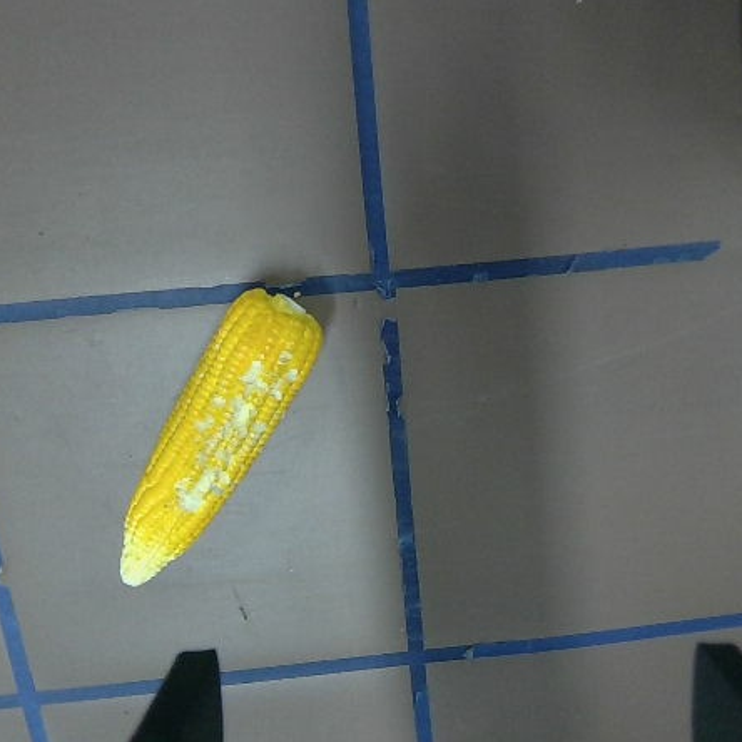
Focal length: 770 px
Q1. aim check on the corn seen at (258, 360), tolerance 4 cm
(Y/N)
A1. N.

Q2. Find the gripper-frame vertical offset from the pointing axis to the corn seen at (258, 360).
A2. Up: 4.6 cm.

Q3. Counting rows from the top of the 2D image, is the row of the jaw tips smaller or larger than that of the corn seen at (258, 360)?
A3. Larger.

